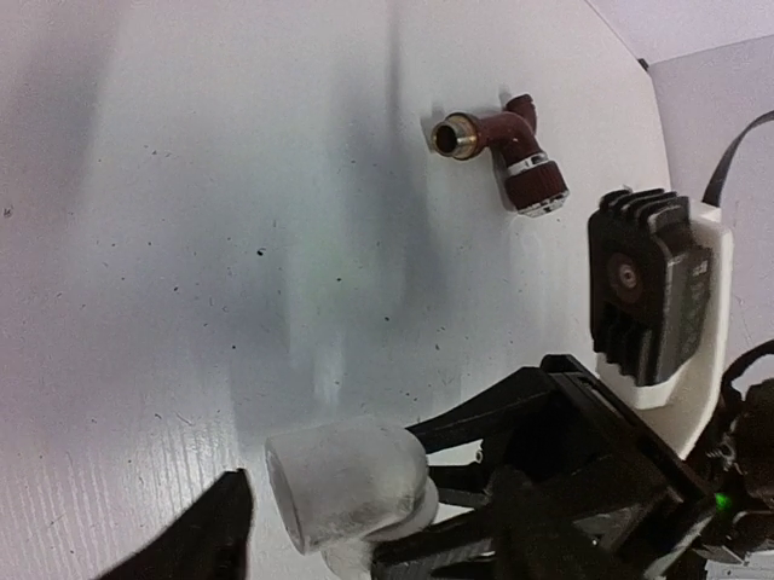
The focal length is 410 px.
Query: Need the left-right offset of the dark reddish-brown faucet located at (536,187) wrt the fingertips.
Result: 9.8 cm to the right
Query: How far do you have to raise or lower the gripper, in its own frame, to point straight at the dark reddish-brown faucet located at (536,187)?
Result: 3.8 cm up
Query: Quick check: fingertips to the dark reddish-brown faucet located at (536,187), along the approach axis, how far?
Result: 17.9 cm
